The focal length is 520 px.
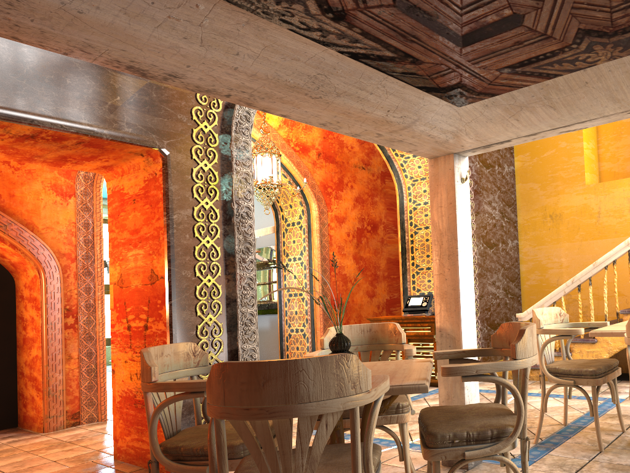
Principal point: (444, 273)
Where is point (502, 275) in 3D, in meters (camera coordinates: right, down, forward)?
(1.07, 0.03, 9.06)

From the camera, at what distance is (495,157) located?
909 cm

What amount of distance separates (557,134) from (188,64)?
8.00ft

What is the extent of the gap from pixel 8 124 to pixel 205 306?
190 cm

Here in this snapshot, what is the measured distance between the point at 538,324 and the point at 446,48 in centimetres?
273

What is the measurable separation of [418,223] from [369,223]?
2.95 m

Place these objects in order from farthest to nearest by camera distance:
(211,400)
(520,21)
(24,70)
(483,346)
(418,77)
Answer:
(483,346), (24,70), (418,77), (520,21), (211,400)

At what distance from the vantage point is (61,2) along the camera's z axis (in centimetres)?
182

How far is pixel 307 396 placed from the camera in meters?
1.93

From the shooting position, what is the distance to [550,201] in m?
9.27

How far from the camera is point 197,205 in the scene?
4.61m

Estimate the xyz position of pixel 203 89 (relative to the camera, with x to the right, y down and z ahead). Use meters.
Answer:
(-1.20, -0.92, 2.61)

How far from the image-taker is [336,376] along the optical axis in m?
1.99

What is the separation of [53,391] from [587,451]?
622 cm

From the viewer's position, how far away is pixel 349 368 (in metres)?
2.02

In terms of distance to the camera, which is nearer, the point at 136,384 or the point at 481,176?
the point at 136,384

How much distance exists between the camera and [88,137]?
3976mm

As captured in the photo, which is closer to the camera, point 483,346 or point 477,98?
point 477,98

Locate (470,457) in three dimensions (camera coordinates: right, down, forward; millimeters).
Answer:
(165, 920, 2636)

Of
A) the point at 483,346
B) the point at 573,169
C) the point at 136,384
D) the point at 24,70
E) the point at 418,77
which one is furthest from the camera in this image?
the point at 573,169

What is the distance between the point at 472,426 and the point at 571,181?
23.0 ft

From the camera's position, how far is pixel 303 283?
32.7 ft
